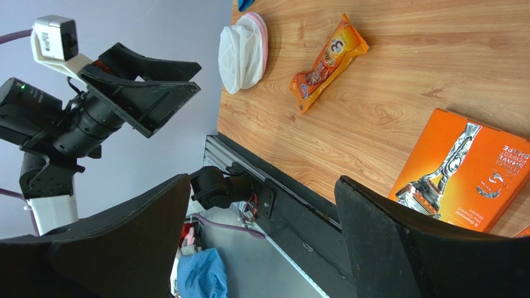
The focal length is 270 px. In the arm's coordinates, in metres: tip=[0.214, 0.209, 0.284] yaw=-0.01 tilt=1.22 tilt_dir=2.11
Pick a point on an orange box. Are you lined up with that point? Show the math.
Orange box: at (462, 179)
Going straight down, the gripper lands at: (449, 168)
Error right in the image ≈ 0.011 m
Error up in the image ≈ -0.011 m
Image right, in the arm's axes = (cos(yaw), sin(yaw)) = (cos(-0.01), sin(-0.01)) = (1.000, -0.010)
Image up, in the arm's axes = (-sin(yaw), cos(yaw)) = (0.010, 1.000)
Move = error right × image right + error up × image up = 0.011 × (1.000, -0.010) + (-0.011) × (0.010, 1.000) = (0.011, -0.011) m
New position = tip + move = (0.214, 0.209) + (0.011, -0.011) = (0.225, 0.198) m
Distance to move = √(0.011² + (-0.011)²) = 0.016 m
Lined up (within 0.02 m)? 0.016 < 0.02, so yes
